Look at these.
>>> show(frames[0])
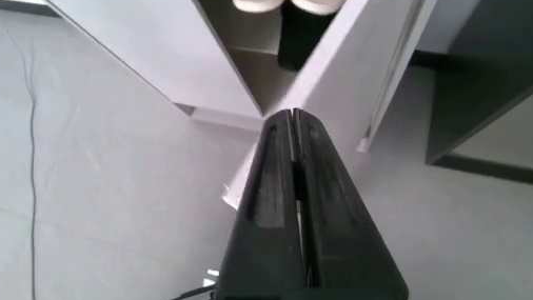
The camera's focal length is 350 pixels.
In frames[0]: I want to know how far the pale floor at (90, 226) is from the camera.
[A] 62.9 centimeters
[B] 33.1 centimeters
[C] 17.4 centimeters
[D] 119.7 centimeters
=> D
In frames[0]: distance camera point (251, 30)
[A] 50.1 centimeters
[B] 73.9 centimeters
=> B
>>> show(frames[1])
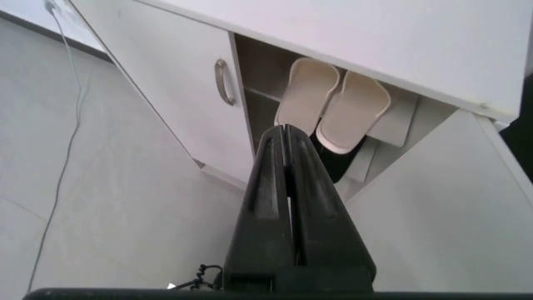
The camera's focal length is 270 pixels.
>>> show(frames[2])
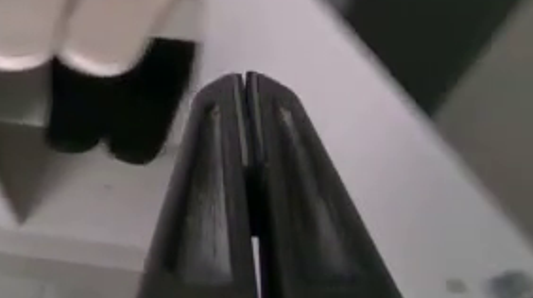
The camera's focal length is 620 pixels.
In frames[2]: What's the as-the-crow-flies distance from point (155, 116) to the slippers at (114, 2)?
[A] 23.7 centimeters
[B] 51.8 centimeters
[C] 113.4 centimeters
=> A
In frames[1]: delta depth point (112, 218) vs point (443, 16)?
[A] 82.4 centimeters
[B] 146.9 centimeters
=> A
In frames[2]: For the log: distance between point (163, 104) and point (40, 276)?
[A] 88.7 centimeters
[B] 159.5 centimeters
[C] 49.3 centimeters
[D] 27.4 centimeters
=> C
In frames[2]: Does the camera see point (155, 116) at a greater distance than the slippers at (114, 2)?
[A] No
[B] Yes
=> B
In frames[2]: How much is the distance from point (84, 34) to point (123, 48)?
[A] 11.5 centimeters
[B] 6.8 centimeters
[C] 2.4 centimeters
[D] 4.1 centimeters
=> D
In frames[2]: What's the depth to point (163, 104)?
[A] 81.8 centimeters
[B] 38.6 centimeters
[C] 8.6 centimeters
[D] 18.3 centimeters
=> A
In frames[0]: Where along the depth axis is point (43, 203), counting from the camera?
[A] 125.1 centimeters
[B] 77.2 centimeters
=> A
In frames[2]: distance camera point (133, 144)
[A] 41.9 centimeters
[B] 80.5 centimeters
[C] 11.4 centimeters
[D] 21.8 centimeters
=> B
